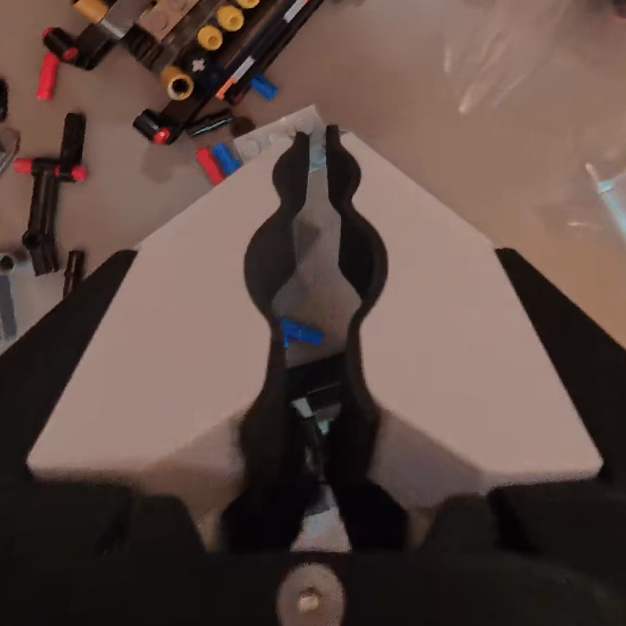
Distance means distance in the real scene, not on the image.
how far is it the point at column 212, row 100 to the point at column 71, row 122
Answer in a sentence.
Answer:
Taking depth into account, the point at column 212, row 100 and the point at column 71, row 122 are 4.7 centimetres apart.
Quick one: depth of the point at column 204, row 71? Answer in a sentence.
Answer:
The point at column 204, row 71 appears at a camera distance of 16.0 centimetres.
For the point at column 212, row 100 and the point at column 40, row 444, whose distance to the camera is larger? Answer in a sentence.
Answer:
Ranking the point at column 212, row 100 and the point at column 40, row 444 by depth, the farther comes out as the point at column 212, row 100.
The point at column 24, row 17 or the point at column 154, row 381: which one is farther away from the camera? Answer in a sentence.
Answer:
Given the point at column 24, row 17 and the point at column 154, row 381, the farther one from the lens is the point at column 24, row 17.
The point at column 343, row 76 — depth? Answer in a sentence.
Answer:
The point at column 343, row 76 has a depth from the camera of 18.6 centimetres.
